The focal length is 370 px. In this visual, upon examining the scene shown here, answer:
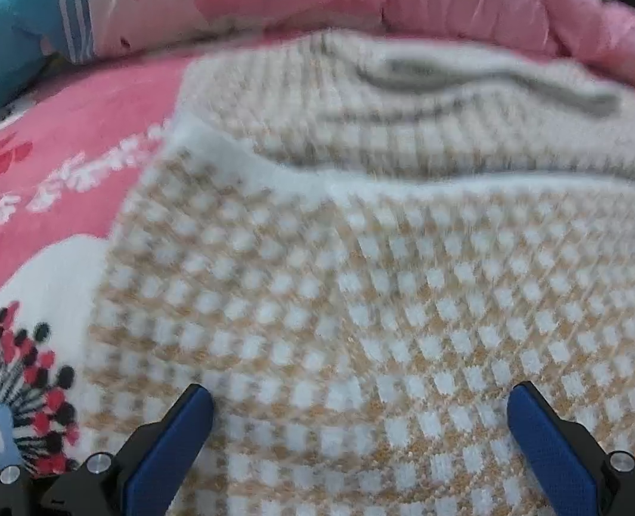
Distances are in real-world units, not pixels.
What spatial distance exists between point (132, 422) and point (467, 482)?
108 mm

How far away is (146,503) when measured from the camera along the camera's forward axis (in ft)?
0.204

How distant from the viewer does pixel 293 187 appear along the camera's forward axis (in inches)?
6.25

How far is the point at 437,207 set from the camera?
0.144 m

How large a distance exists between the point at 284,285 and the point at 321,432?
5.2cm

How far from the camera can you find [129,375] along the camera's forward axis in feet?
0.357

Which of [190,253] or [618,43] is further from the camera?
[618,43]

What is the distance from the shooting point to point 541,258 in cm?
12.4

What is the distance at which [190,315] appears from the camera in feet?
0.407

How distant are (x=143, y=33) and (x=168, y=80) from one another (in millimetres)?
185

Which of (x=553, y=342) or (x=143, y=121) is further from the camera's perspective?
(x=143, y=121)

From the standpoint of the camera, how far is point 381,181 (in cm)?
15.9

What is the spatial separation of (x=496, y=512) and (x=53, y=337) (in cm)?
19.0

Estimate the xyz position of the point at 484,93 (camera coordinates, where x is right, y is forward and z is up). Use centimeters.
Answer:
(9.7, 18.7, 10.1)

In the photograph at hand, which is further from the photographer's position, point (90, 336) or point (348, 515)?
point (90, 336)

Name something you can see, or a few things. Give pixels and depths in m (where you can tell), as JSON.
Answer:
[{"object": "pink floral bed cover", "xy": [29, 217]}, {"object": "tan-and-white checked knit garment", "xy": [369, 324], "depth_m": 0.121}, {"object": "grey ribbed band", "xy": [418, 76]}]

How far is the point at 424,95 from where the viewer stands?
0.197m

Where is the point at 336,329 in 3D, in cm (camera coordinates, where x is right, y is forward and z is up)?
(0.6, 12.1, -2.4)
